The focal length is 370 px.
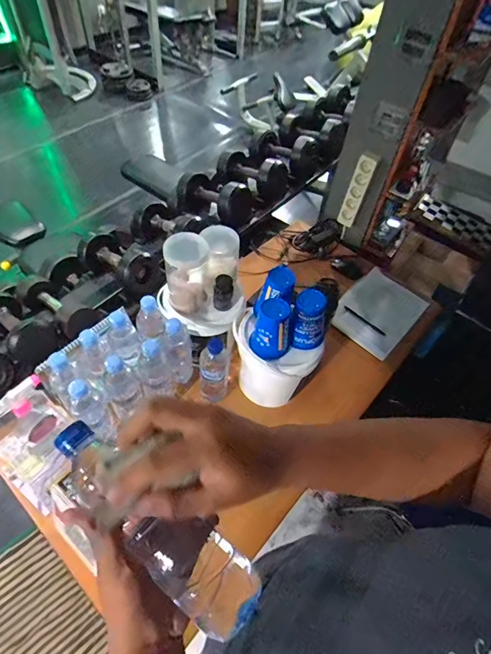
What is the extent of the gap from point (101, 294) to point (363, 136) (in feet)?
3.123

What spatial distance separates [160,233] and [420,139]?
978 mm

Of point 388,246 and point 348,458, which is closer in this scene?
point 348,458

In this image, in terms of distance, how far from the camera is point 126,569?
0.983ft

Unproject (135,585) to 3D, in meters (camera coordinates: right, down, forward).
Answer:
(-0.087, 0.206, 0.298)

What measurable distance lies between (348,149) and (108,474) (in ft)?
4.227

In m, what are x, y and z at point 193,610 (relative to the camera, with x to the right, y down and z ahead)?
(-0.044, 0.237, 0.314)

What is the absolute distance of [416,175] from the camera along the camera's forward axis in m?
1.364

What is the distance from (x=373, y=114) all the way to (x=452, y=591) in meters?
1.281

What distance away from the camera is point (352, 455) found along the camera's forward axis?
1.219 ft

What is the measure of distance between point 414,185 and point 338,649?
57.03 inches

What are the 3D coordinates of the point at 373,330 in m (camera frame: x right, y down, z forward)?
(0.405, 0.012, 1.185)

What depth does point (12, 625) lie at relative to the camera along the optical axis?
1264mm

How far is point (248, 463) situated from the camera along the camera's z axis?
31.7 cm

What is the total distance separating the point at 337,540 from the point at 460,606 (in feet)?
0.644

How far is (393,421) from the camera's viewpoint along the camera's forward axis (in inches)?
16.39

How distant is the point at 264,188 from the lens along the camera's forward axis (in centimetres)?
147.5

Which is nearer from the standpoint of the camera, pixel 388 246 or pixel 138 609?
pixel 138 609

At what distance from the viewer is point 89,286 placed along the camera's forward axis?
1.134 metres

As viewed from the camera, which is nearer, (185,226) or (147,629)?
(147,629)

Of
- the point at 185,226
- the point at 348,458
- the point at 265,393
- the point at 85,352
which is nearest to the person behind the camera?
the point at 348,458

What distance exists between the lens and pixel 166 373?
905 millimetres

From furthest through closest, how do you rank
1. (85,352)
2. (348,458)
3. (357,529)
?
(85,352) → (357,529) → (348,458)
